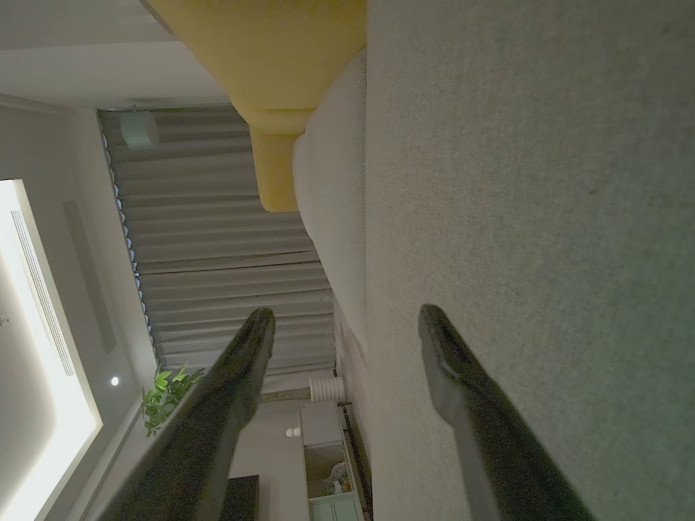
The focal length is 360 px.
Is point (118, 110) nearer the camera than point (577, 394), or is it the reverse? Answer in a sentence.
Comparing point (118, 110) with point (577, 394), the nearer to the camera is point (577, 394).

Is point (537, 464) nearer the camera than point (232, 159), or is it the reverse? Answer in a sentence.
Comparing point (537, 464) with point (232, 159), the nearer to the camera is point (537, 464).

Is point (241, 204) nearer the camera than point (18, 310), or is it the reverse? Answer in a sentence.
Comparing point (241, 204) with point (18, 310), the nearer to the camera is point (18, 310).

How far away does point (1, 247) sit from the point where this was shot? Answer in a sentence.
The distance from the camera to point (1, 247) is 246 centimetres.

